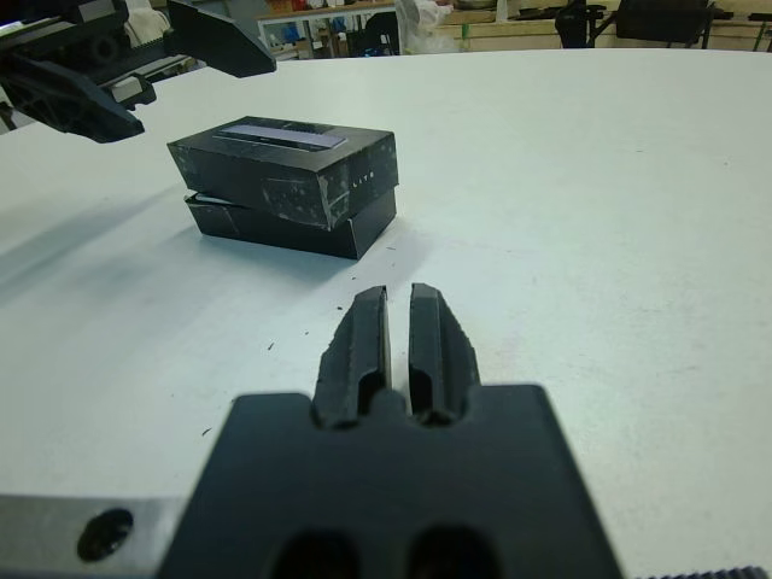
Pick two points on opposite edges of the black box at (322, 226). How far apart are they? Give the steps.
Real span ≈ 11.1 cm
Edge pixels: (200, 229), (388, 225)
Span in pixels = √((388 - 200)² + (229 - 225)²) = 188 px
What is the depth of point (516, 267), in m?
0.16
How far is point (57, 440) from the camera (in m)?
0.12
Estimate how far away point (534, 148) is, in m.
0.26
